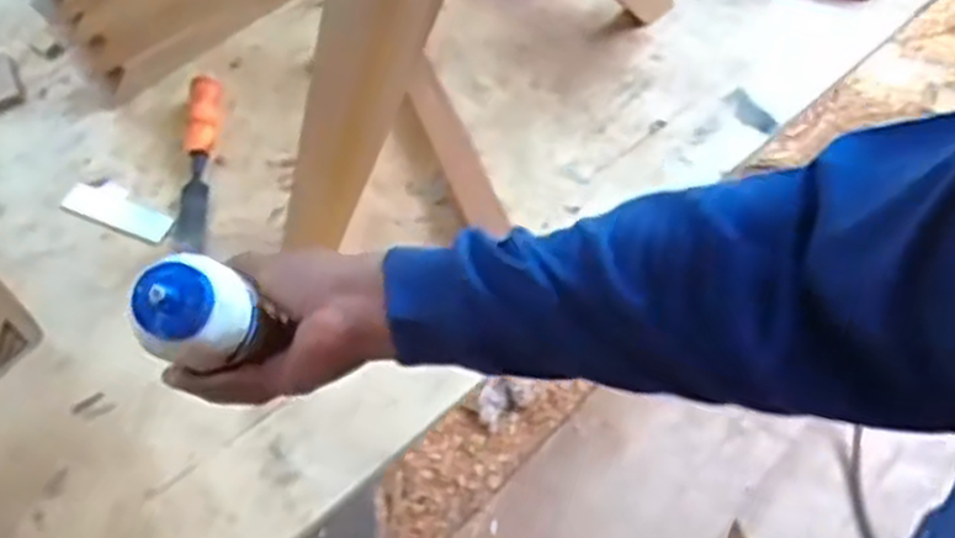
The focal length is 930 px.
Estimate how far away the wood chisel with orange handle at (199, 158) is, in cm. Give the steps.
Edge pixels: (210, 76), (186, 252)
Physical size ≈ 16.4 cm
Size in pixels = √((210 − 186)² + (252 − 76)²) = 178 px
Depth = focal length × physical size ÷ size in pixels = 930 × 16.4 ÷ 178 = 85.7 cm
